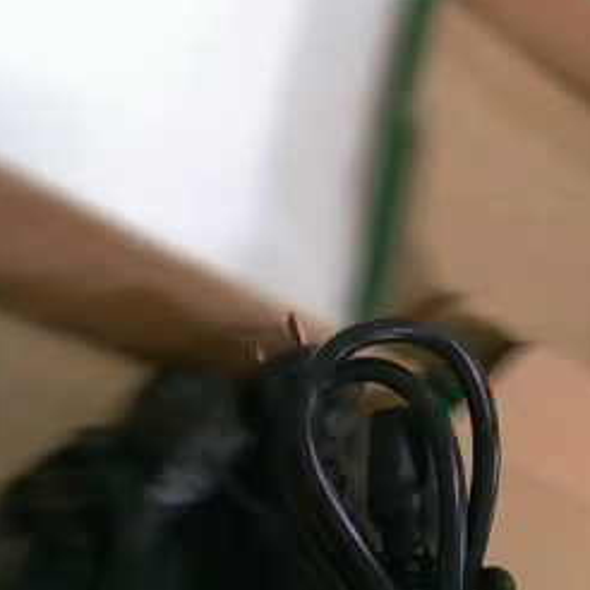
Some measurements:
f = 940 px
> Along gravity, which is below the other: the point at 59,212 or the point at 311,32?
point at 311,32
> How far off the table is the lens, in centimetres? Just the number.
30.0
